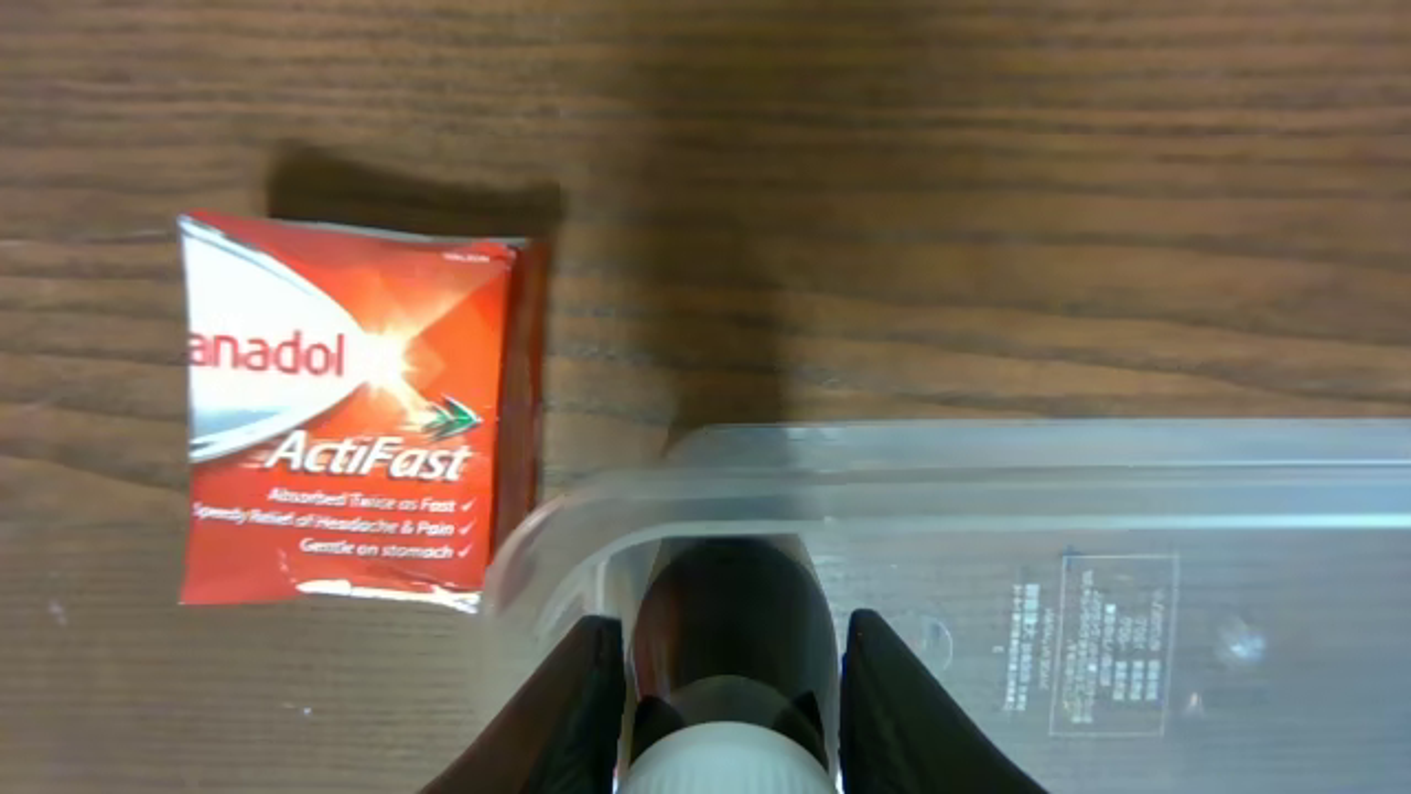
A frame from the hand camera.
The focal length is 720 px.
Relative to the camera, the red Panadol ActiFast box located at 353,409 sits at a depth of 0.143 meters.
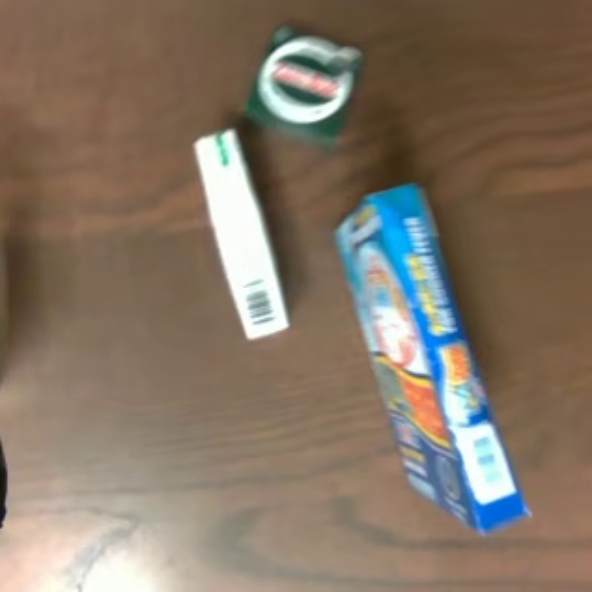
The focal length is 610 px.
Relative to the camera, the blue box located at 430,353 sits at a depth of 0.293 meters.
